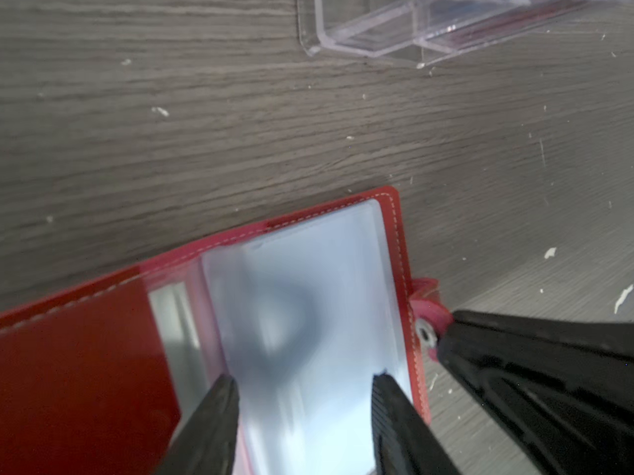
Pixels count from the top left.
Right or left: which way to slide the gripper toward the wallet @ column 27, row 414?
left
